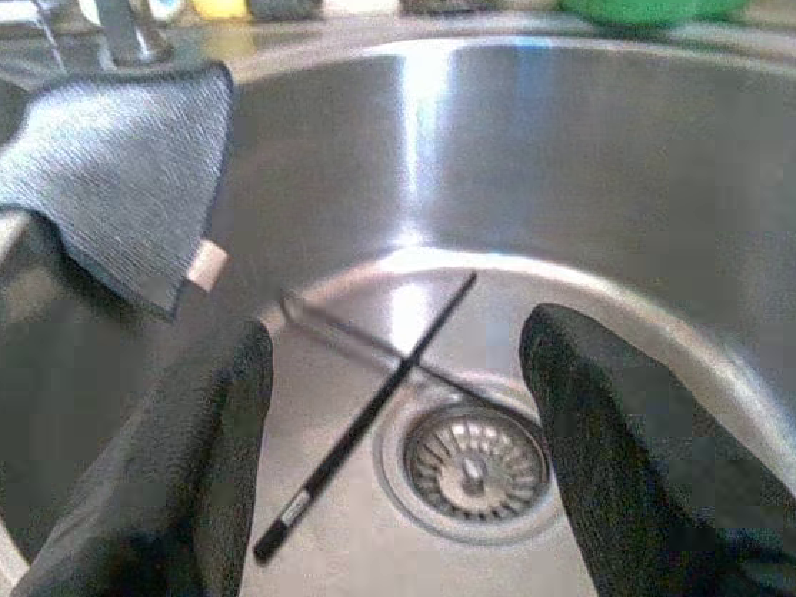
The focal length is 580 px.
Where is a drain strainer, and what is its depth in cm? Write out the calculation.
Pixel: (473, 460)
Edge pixels: (475, 406), (475, 520)
Size in pixels = 520 − 406 = 114 px
Real size ≈ 7.1 cm
Depth = focal length × real size ÷ size in pixels = 580 × 7.1 ÷ 114 = 36.1 cm
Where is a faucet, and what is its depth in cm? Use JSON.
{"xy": [135, 36], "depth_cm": 31.5}
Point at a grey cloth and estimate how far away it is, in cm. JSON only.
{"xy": [117, 157], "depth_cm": 26.9}
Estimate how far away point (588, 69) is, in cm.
32.8
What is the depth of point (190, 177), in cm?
30.5
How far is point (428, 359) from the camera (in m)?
0.389
